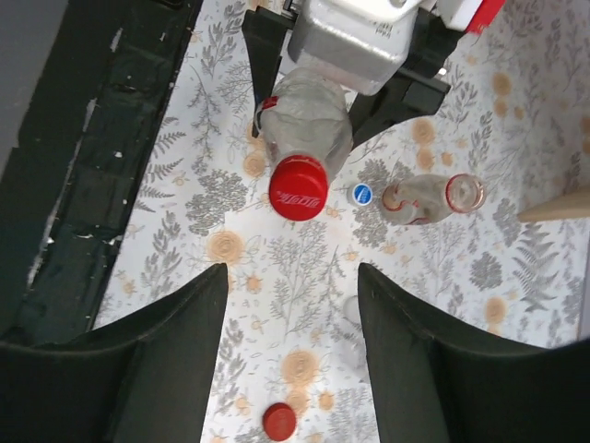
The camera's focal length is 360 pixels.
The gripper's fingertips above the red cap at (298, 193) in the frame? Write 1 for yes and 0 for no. 0.
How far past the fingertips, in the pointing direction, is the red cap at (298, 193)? The approach depth from the fingertips to the red cap at (298, 193) is about 4.3 centimeters.
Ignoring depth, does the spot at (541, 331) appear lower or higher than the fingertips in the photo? The spot at (541, 331) is lower in the photo.
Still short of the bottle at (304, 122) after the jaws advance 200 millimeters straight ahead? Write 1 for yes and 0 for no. 0
